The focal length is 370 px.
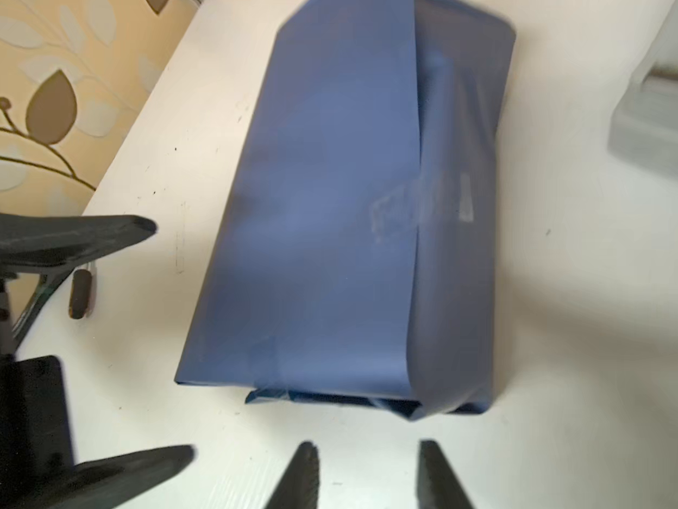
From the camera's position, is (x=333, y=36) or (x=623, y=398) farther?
(x=333, y=36)

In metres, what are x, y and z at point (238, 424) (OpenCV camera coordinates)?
(-0.066, 0.106, 0.249)

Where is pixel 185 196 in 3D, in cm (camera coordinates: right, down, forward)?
(-17.3, -6.2, 42.7)

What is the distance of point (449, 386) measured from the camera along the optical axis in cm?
12.8

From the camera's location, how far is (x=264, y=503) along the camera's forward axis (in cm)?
7.9

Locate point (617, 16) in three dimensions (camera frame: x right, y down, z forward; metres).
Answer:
(0.163, -0.130, 0.203)

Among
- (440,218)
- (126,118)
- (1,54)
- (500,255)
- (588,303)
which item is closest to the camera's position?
(440,218)

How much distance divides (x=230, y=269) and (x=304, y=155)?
0.232 feet

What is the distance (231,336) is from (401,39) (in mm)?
151

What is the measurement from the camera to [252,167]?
23.1 cm

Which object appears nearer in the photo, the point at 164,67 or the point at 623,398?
the point at 623,398

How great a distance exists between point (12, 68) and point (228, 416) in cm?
63.9

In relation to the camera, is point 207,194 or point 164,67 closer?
point 207,194

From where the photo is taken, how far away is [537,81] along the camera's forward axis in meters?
0.22

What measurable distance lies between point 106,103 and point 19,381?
62.7 centimetres

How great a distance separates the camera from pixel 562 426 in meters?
0.15

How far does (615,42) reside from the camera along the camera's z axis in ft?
0.65

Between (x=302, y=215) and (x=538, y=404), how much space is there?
0.13 meters

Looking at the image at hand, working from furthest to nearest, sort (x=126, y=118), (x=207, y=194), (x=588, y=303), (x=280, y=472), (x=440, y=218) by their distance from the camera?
1. (x=126, y=118)
2. (x=207, y=194)
3. (x=280, y=472)
4. (x=588, y=303)
5. (x=440, y=218)

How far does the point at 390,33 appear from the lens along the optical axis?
0.17 metres

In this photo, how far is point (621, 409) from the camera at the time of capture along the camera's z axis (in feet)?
0.46

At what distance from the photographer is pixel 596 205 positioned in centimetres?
17.1

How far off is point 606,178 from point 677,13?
0.224 ft
